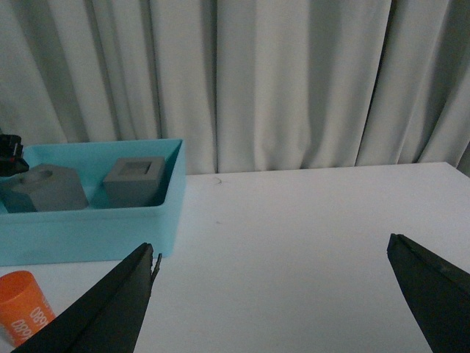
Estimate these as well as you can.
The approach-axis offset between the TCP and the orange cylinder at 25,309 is 12cm.
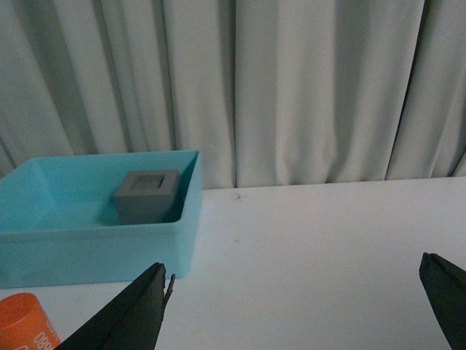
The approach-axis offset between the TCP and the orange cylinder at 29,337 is 12cm.
